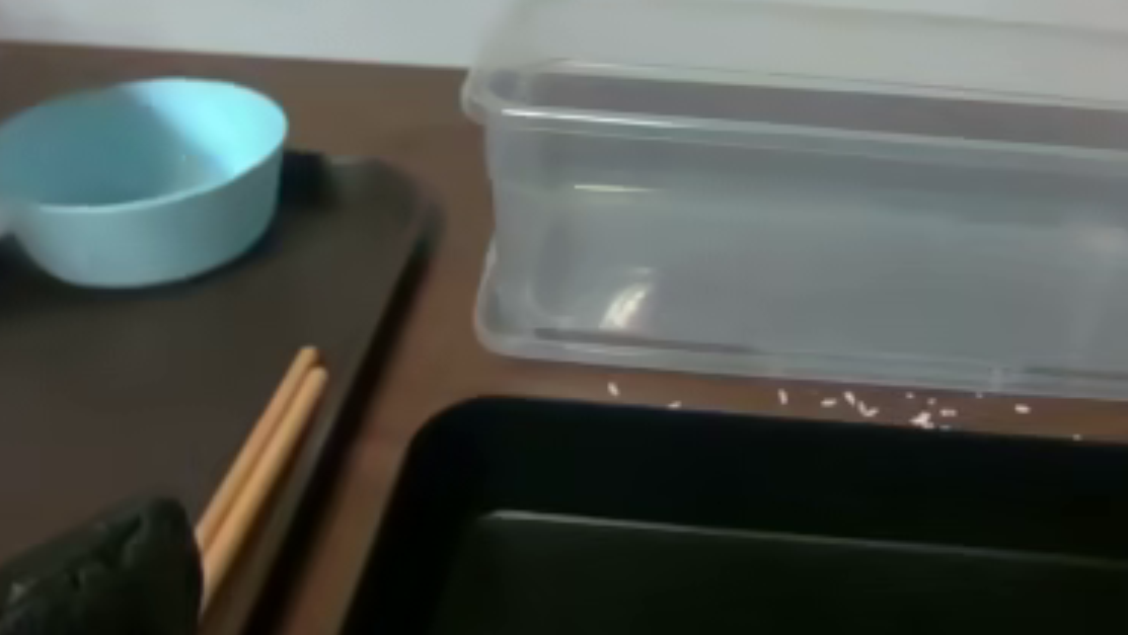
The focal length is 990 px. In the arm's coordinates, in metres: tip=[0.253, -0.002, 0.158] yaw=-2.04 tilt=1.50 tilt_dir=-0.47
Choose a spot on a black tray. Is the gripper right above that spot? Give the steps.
Black tray: at (855, 612)
Spot straight below the gripper: below the image
Gap right in the image: about 0.061 m
Gap up in the image: about 0.131 m
Image right, in the arm's axes = (cos(yaw), sin(yaw)) = (cos(-2.04), sin(-2.04)) = (-0.452, -0.892)
Image up, in the arm's axes = (-sin(yaw), cos(yaw)) = (0.892, -0.452)
Move = gap right * image right + gap up * image up = 0.061 * (-0.452, -0.892) + 0.131 * (0.892, -0.452) = (0.089, -0.114) m
New position = tip + move = (0.253, -0.002) + (0.089, -0.114) = (0.342, -0.116) m
Distance to move = sqrt(0.089^2 + (-0.114)^2) = 0.145 m
Lined up (within 0.02 m)? 0.145 >= 0.02, so no
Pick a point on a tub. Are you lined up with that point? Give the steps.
Tub: at (883, 202)
Spot straight below the gripper: below the image
Gap right in the image: about 0.084 m
Gap up in the image: about 0.263 m
Image right, in the arm's axes = (cos(yaw), sin(yaw)) = (cos(-2.04), sin(-2.04)) = (-0.452, -0.892)
Image up, in the arm's axes = (-sin(yaw), cos(yaw)) = (0.892, -0.452)
Move = gap right * image right + gap up * image up = 0.084 * (-0.452, -0.892) + 0.263 * (0.892, -0.452) = (0.197, -0.194) m
New position = tip + move = (0.253, -0.002) + (0.197, -0.194) = (0.450, -0.196) m
Distance to move = sqrt(0.197^2 + (-0.194)^2) = 0.276 m
Lined up (within 0.02 m)? 0.276 >= 0.02, so no
